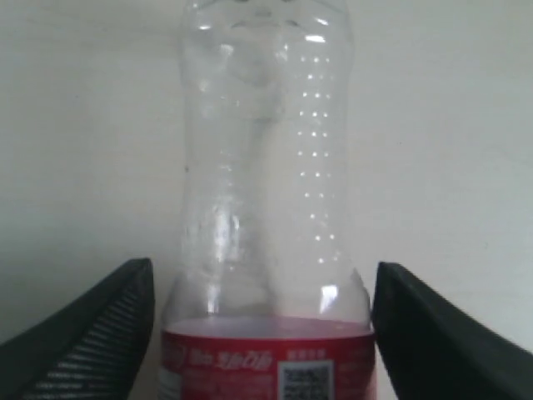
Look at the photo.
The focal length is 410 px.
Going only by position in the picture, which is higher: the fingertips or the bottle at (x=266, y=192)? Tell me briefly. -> In the picture, the bottle at (x=266, y=192) appears higher than the fingertips.
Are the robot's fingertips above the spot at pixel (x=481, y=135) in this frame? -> No.
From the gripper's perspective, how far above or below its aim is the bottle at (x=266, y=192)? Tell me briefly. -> 0.3 in up in the tool frame.
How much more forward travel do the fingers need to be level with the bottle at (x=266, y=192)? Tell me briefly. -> About 2.2 in along the axis.
